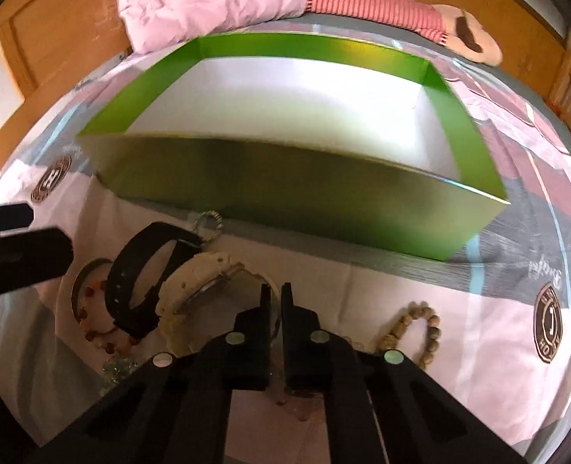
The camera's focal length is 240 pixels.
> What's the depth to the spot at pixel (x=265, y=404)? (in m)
about 0.104m
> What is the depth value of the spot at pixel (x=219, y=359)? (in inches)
about 2.7in
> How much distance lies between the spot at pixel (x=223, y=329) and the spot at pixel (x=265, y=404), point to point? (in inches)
about 1.9in
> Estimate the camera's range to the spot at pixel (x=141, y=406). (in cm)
about 4.3cm
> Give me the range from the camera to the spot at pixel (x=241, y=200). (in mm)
about 138mm
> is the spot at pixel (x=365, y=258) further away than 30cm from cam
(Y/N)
N
